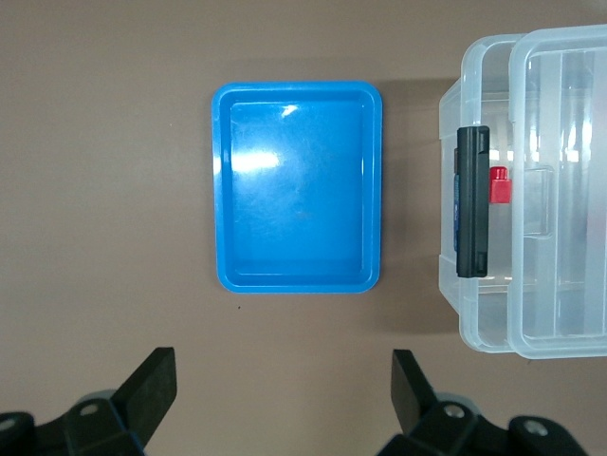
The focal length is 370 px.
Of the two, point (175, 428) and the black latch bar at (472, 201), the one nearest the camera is the black latch bar at (472, 201).
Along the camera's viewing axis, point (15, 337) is 0.641 m out.
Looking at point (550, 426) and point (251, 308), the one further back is point (251, 308).
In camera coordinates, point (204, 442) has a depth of 0.664 m.
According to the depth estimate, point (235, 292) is 0.603 m from the camera.
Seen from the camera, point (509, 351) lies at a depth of 0.481 m.
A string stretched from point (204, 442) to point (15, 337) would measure 0.381 m.
